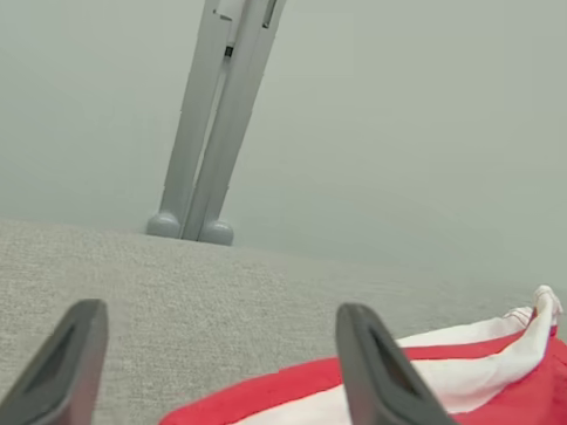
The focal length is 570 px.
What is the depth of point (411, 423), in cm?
7.9
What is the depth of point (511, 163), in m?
0.728
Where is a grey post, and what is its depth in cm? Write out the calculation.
Location: (241, 63)
Endpoints: (194, 51), (265, 68)
Size in the image = sqrt((265 - 194)^2 + (68 - 51)^2) = 73 px
Actual size: about 7.8 cm
Distance = focal length * actual size / size in the image = 570 * 7.8 / 73 = 60.9 cm
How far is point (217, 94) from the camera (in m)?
0.620
